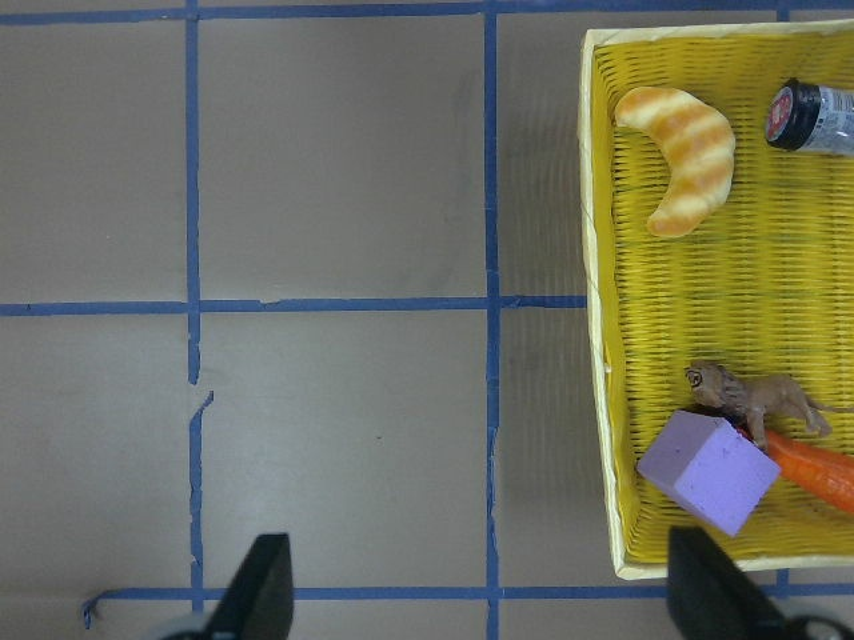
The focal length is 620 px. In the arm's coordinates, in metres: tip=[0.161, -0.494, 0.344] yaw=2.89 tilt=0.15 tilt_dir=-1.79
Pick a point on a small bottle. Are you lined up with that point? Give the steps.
Small bottle: pixel (810, 116)
Going straight down, the gripper lands at: (451, 411)
Gap right in the image ≈ 0.259 m
Gap up in the image ≈ 0.211 m
Image right, in the arm's axes = (cos(yaw), sin(yaw)) = (cos(2.89), sin(2.89)) = (-0.969, 0.249)
Image up, in the arm's axes = (-sin(yaw), cos(yaw)) = (-0.249, -0.969)
Move = gap right × image right + gap up × image up = 0.259 × (-0.969, 0.249) + 0.211 × (-0.249, -0.969) = (-0.304, -0.140) m
Goal = tip + move = (0.161, -0.494) + (-0.304, -0.140) = (-0.143, -0.634) m
Distance to move = √((-0.304)² + (-0.140)²) = 0.335 m
Lined up (within 0.02 m)? 0.335 ≥ 0.02, so no
